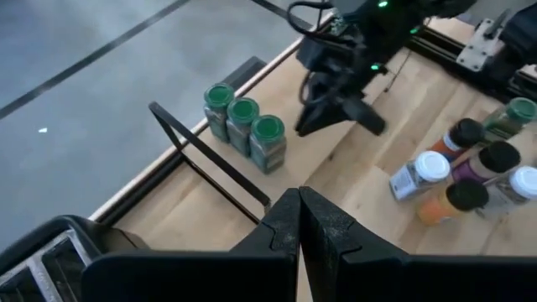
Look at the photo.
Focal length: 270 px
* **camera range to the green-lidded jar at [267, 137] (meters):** 0.353
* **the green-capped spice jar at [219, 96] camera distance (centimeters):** 38.6
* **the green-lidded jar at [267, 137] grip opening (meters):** 0.050
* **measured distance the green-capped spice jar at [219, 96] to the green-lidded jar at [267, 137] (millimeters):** 97
